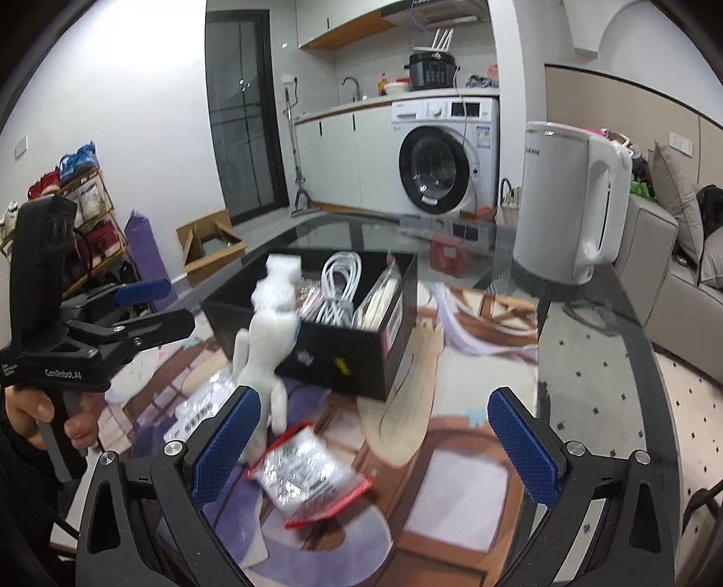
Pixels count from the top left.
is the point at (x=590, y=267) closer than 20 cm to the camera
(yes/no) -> no
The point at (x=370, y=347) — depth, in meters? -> approx. 0.178 m
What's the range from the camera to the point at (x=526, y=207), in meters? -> approx. 0.347 m
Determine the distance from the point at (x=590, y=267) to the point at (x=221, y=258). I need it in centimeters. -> approx. 133.3 cm
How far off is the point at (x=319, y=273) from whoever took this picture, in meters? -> approx. 0.300 m
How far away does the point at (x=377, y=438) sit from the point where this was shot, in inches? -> approx. 7.3 in
